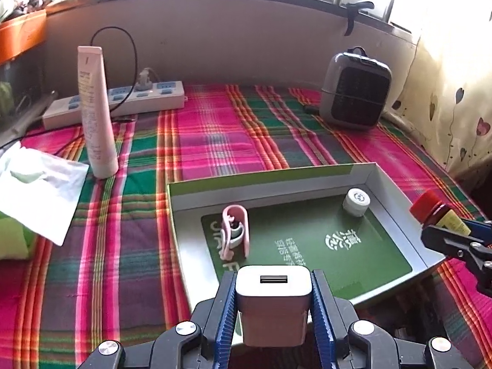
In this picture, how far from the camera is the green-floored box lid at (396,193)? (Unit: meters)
0.278 m
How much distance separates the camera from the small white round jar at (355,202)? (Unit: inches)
10.5 in
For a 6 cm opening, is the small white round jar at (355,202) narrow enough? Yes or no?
yes
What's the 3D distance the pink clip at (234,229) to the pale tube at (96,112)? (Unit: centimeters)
17.6 cm
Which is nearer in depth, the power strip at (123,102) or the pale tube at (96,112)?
the pale tube
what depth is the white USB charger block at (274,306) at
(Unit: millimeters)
105 mm
